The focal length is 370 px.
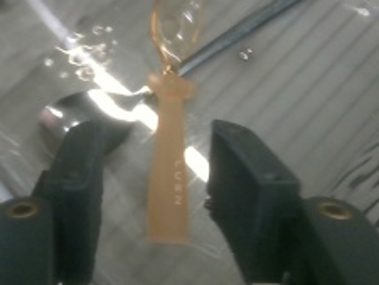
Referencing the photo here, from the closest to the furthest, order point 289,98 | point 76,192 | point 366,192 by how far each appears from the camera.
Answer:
1. point 76,192
2. point 366,192
3. point 289,98

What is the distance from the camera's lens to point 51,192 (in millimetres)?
69

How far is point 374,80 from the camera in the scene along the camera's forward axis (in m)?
0.21

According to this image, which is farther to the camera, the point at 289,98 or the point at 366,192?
the point at 289,98

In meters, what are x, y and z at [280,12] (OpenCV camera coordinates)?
(0.049, -0.072, 0.210)

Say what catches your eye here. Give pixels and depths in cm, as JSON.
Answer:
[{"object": "metal spoon", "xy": [101, 108], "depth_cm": 17.5}, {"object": "translucent orange plastic spoon", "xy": [169, 176], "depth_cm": 17.3}]

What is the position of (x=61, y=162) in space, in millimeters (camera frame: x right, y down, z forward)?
(-28, 5, 77)

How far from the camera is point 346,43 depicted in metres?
0.21

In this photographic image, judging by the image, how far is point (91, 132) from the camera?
93mm

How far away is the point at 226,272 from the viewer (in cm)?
17.5

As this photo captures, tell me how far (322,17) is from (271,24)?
0.093ft

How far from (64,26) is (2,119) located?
0.189 ft

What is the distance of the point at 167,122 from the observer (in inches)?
6.97

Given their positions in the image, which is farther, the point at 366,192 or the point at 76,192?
the point at 366,192

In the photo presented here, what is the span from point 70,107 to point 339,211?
130mm

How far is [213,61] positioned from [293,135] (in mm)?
55

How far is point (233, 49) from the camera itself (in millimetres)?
201

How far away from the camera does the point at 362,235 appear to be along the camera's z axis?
68mm
